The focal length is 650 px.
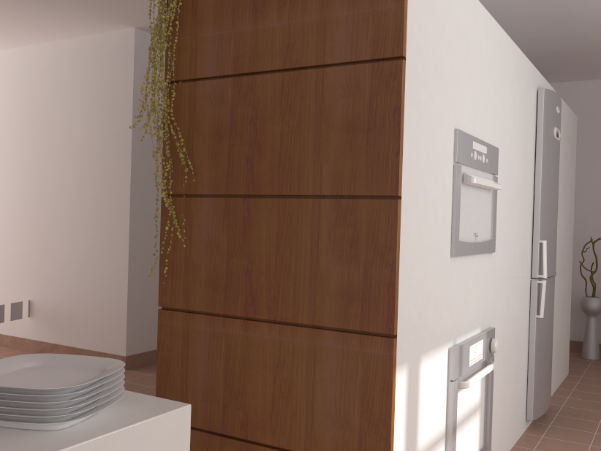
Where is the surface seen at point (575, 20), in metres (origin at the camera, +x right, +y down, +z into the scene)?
(1.80, -1.35, 4.26)

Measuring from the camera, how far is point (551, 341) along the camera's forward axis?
3.89 meters

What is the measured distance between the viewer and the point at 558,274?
445cm

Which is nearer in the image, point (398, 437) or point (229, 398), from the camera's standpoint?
point (398, 437)

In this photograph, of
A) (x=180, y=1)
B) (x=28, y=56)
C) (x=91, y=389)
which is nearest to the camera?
(x=91, y=389)

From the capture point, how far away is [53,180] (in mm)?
5140

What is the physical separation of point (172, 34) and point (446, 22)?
37.2 inches

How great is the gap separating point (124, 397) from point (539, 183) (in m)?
2.97

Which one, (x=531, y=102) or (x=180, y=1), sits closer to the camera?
(x=180, y=1)

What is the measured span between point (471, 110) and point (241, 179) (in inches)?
37.6

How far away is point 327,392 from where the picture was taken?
6.45 feet

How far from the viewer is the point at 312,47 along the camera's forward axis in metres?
2.00

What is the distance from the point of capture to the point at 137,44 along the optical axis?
474cm

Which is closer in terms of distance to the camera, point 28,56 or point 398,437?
point 398,437

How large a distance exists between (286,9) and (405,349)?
3.67ft

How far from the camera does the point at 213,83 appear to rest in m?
2.20

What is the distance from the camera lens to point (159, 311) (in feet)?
7.56

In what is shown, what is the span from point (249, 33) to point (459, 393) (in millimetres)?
1496

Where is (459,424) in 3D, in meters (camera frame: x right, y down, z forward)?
(0.60, 0.74, 2.43)

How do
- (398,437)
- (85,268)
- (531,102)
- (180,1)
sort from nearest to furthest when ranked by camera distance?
(398,437) < (180,1) < (531,102) < (85,268)

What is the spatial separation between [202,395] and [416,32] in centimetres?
137

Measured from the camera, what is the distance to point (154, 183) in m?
4.94

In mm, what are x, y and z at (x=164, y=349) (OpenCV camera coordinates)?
(-480, 440, 2292)
